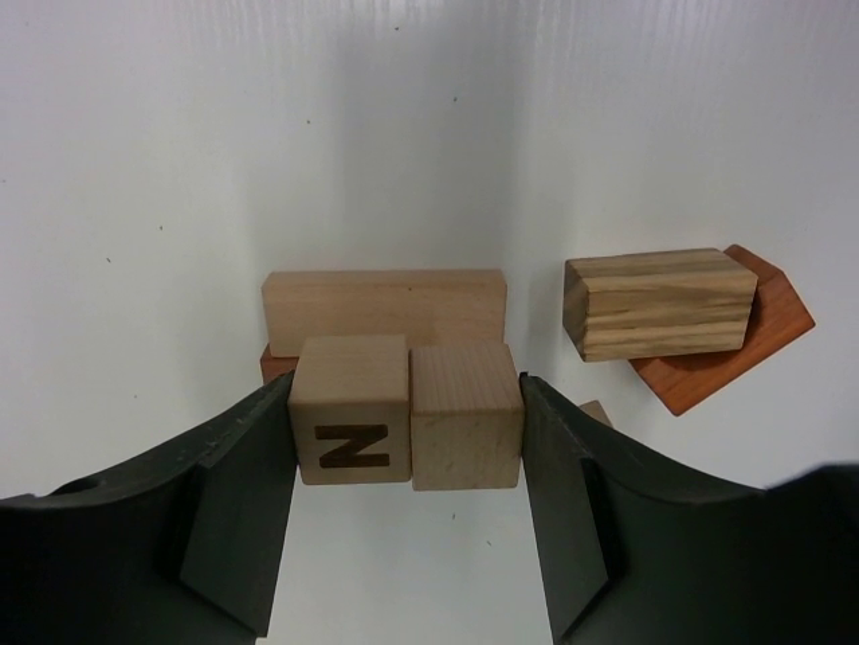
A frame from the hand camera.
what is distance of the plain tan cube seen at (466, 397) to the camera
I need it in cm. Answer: 13.3
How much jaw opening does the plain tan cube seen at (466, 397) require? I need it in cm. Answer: 2.8
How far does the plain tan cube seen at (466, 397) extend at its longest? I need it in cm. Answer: 4.0
